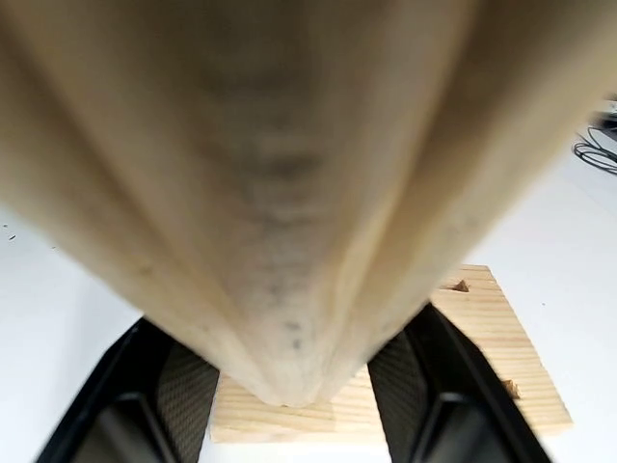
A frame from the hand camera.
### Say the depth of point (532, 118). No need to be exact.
Around 0.05 m

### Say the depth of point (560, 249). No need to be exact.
Around 0.32 m

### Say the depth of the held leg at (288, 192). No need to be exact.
Around 0.05 m

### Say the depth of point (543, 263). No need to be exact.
Around 0.30 m

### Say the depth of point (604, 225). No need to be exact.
Around 0.35 m

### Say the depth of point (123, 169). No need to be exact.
Around 0.05 m

